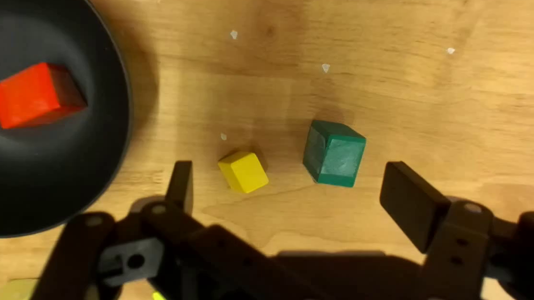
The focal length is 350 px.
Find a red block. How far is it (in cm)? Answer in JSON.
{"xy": [32, 95], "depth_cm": 21.9}
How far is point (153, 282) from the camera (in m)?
0.114
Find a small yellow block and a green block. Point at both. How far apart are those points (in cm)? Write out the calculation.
Small yellow block: at (244, 172), depth ≈ 26.3 cm
Green block: at (337, 155), depth ≈ 24.0 cm
Offset across the image ≈ 6.4 cm
Depth offset = 26.3 − 24.0 = 2.3 cm
Total distance = √(offset across the image² + depth offset²) = √(6.4² + 2.3²) = 6.8 cm
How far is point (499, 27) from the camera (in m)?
0.261
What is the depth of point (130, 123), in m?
0.198
